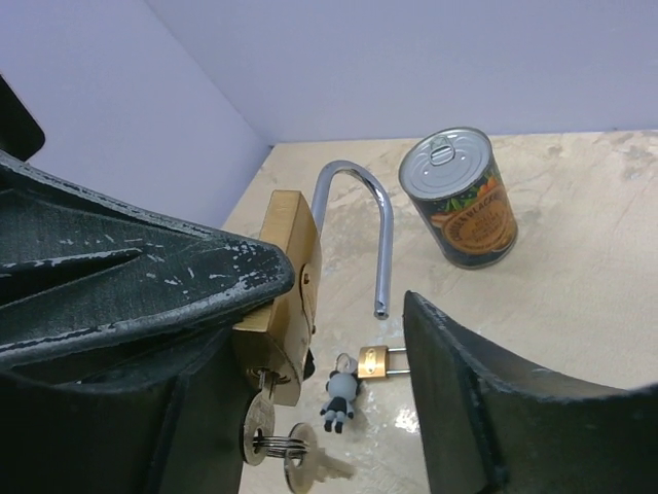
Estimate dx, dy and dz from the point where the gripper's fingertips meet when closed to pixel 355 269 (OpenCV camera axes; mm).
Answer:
(21, 0, 302)

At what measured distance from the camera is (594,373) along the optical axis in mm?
284

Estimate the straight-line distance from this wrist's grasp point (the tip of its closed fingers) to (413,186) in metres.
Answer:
0.195

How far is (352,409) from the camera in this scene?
0.346 meters

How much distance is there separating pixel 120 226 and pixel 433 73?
1.323ft

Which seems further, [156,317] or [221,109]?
[221,109]

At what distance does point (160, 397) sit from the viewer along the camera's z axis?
0.206ft

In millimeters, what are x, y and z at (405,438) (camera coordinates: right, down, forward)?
(55, 150, 326)

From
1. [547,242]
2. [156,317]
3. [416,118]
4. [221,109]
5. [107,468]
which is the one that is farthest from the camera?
[221,109]

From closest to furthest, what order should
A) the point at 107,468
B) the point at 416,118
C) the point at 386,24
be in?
the point at 107,468 → the point at 386,24 → the point at 416,118

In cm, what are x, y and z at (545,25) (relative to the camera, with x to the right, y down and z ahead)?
(17.2, -18.8, 32.9)

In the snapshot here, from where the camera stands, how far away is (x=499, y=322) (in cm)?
33.7

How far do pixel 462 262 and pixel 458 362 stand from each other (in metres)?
0.301

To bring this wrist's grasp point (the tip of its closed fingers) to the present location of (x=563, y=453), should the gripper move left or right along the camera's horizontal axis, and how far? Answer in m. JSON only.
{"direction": "right", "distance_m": 0.030}

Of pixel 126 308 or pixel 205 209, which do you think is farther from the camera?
pixel 205 209

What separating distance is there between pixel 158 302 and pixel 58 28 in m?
0.554

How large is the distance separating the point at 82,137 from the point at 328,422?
1.503 feet

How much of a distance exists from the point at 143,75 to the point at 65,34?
3.73 inches

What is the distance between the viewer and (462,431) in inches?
3.18

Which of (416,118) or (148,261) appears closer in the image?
(148,261)

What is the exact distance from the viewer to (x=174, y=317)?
0.083 m

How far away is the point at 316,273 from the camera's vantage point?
4.84 inches

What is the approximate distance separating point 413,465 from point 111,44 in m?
0.592

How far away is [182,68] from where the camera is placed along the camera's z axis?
58.7 cm

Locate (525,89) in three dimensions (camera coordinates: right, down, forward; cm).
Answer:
(18.3, -15.9, 38.9)

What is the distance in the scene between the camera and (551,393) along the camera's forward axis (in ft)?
0.171

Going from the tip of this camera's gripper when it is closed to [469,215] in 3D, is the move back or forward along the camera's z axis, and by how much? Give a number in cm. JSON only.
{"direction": "forward", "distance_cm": 16.5}
